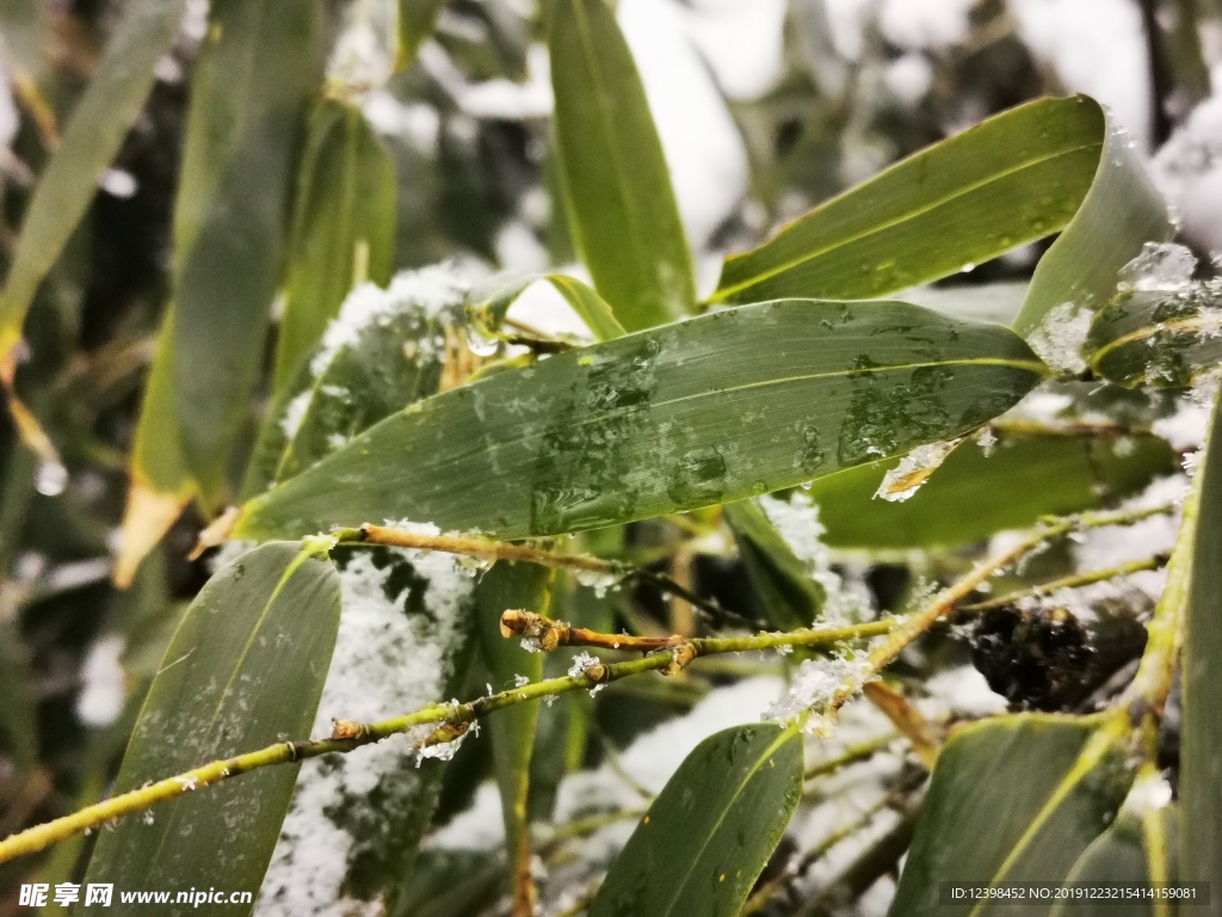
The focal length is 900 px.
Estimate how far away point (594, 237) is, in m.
0.169
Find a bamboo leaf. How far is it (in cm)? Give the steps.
Location: (662, 423)
Edges: (241, 515), (1029, 350)
Size in pixels = √((1029 - 241)² + (515 - 350)²) = 805 px
True size ≈ 9.6 cm
Depth = focal length · true size / size in pixels = 900 · 9.6 / 805 = 10.7 cm
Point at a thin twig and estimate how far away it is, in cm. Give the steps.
Location: (1067, 583)
Edges: (960, 610), (1165, 559)
Size in pixels = √((1165 - 960)² + (610 - 559)²) = 211 px
True size ≈ 2.8 cm
Depth = focal length · true size / size in pixels = 900 · 2.8 / 211 = 11.9 cm
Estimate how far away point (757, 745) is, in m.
0.112
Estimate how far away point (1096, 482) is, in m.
0.172
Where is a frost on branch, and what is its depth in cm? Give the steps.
Location: (820, 689)
Edges: (765, 719), (865, 657)
Size in pixels = √((865 - 765)² + (719 - 657)²) = 118 px
True size ≈ 1.5 cm
Depth = focal length · true size / size in pixels = 900 · 1.5 / 118 = 11.4 cm
